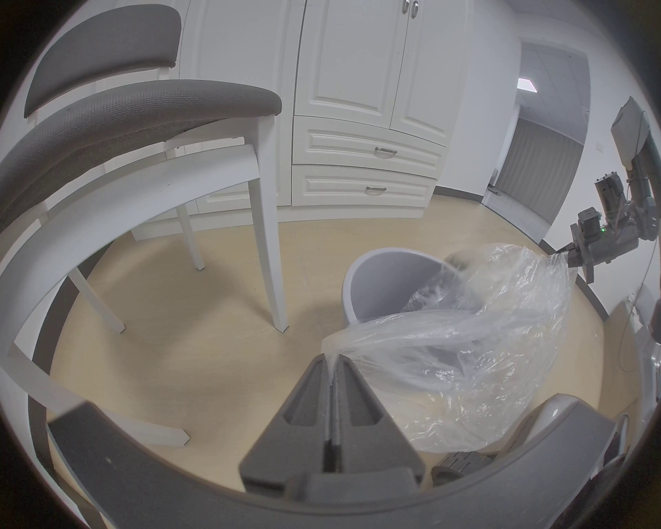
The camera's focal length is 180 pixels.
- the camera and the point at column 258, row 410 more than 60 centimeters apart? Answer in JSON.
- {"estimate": false}
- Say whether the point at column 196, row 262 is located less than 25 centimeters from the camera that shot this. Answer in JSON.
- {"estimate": false}
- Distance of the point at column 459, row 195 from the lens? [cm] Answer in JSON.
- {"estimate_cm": 168.4}
